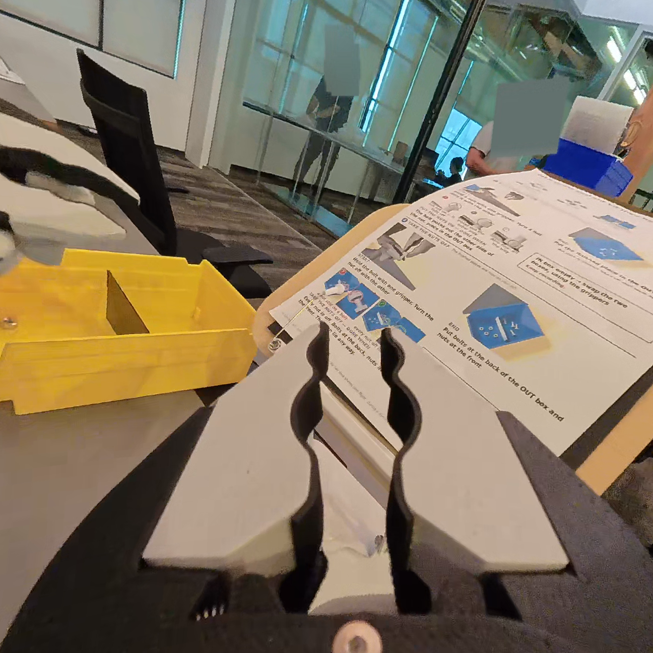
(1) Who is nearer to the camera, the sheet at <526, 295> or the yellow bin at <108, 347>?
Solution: the sheet
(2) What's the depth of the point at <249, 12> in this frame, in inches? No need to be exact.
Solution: 189 inches
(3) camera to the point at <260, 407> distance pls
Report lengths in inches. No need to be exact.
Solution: 4 inches
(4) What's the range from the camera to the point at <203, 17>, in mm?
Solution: 4874 millimeters
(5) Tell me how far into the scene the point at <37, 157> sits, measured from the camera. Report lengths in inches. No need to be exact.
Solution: 11 inches
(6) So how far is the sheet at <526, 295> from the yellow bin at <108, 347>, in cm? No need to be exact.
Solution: 42 centimeters
